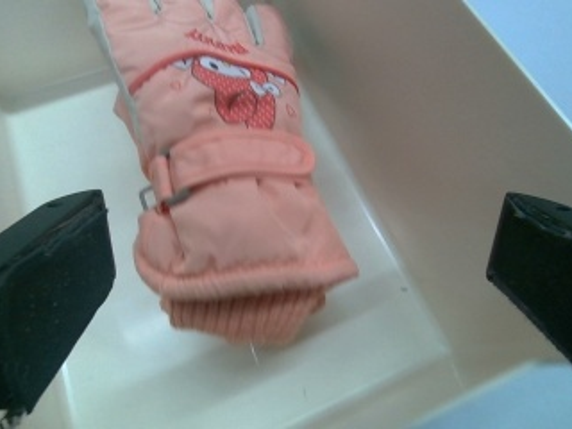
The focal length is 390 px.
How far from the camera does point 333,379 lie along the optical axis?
21.4cm

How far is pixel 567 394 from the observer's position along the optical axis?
22.3 cm

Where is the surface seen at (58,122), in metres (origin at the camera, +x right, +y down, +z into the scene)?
(-0.158, -0.064, 0.263)

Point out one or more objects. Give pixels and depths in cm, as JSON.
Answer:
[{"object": "glove", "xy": [231, 179], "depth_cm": 15.6}]

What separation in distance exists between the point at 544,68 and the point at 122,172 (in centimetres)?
33.1

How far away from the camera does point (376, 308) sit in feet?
0.757

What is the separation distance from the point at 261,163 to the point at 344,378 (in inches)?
5.13

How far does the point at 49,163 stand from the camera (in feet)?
0.821

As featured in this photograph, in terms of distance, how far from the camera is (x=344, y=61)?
0.243m

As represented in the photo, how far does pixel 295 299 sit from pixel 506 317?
0.345ft

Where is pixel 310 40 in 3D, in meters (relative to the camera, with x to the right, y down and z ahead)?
(0.017, -0.122, 0.271)

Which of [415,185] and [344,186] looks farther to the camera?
[344,186]

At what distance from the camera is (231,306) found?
15.5 centimetres

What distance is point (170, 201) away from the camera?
0.155 metres

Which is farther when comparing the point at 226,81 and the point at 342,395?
the point at 342,395

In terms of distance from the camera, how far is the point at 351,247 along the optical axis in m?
0.244

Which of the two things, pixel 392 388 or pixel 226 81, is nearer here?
pixel 226 81

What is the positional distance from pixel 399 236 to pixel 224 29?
0.513ft
